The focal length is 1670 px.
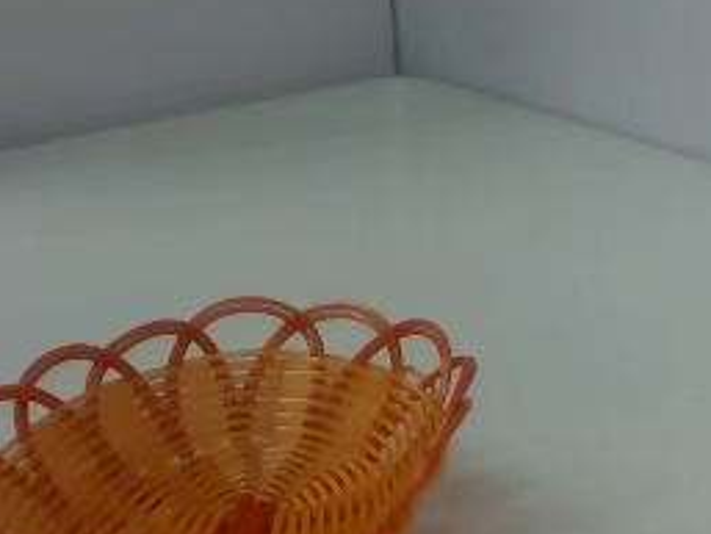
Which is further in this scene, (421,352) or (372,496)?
(421,352)

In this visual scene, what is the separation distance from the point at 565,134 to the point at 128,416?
0.41 meters

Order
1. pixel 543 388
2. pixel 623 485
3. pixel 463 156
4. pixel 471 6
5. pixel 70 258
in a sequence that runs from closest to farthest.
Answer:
pixel 623 485 → pixel 543 388 → pixel 70 258 → pixel 463 156 → pixel 471 6

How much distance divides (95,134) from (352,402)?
481mm

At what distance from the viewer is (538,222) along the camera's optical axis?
66.2 centimetres

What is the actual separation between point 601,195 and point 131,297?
0.20 m

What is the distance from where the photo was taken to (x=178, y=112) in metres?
0.90

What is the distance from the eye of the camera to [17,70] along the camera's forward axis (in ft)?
2.79

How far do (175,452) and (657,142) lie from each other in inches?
15.48

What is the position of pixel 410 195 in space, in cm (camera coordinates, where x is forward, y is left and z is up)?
(71.5, -2.4, 3.0)

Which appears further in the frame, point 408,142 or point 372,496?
point 408,142

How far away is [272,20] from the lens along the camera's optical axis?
908mm

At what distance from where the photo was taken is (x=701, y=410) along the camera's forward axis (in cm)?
48.0

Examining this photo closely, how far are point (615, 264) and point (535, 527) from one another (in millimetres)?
204

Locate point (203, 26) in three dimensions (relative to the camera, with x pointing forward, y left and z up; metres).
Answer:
(0.891, 0.080, 0.126)

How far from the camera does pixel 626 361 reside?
1.707 ft

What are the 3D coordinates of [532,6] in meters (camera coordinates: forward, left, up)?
(0.815, -0.084, 0.124)

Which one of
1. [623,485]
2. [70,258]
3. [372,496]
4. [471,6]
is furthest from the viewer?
[471,6]

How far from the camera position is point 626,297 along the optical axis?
1.885ft

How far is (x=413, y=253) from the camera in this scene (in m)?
0.64

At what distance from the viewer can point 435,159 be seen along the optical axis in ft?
2.51

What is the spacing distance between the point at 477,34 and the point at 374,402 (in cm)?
47.8
